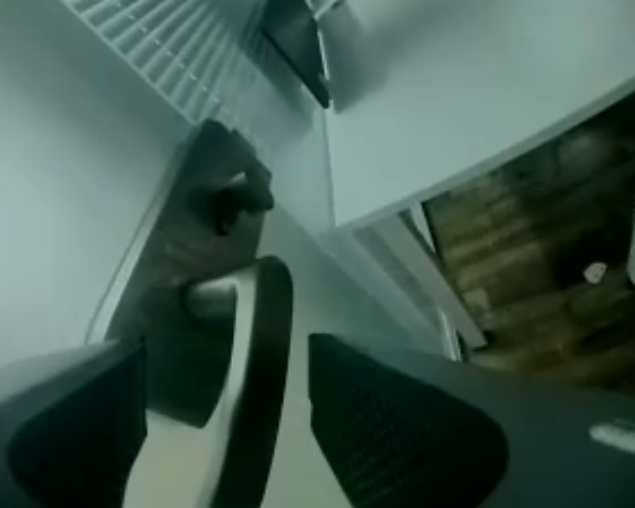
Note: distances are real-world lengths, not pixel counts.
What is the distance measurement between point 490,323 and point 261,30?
39.50 inches

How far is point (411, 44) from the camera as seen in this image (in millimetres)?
638

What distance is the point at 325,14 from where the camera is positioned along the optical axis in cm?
108.1

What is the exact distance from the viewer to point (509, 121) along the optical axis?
41.8 centimetres

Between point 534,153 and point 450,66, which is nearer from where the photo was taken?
point 450,66

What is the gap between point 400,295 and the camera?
690 mm

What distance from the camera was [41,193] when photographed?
16.8cm

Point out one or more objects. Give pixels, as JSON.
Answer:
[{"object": "lever", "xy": [234, 370]}]

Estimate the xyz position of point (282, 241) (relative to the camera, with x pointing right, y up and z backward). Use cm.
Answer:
(-4.0, 1.4, -40.5)

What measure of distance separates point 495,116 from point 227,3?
0.542 m

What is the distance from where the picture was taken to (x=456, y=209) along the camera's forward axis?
1.294 metres

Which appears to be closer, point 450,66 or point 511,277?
point 450,66

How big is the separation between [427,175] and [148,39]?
1.308ft

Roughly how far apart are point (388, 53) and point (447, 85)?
23.5 centimetres

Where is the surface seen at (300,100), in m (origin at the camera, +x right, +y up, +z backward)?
(-0.025, 0.308, -0.651)

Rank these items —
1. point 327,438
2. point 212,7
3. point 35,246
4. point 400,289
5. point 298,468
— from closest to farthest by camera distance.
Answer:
point 327,438, point 35,246, point 298,468, point 212,7, point 400,289

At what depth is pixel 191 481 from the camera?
0.696 ft

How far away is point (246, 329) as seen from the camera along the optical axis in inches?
4.27
